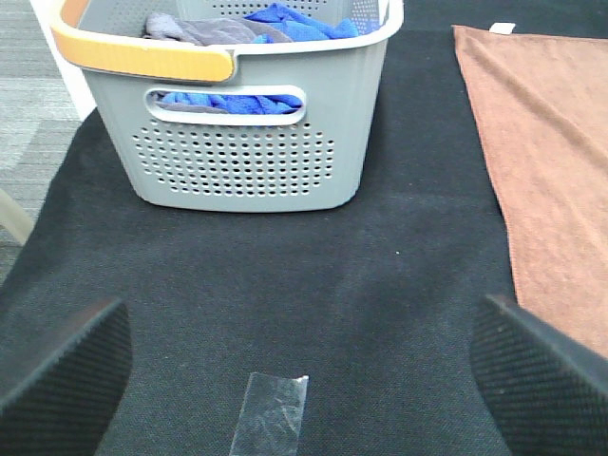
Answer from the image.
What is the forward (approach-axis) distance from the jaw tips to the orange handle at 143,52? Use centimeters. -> 25.1
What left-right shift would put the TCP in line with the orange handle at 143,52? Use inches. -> left: 4.3
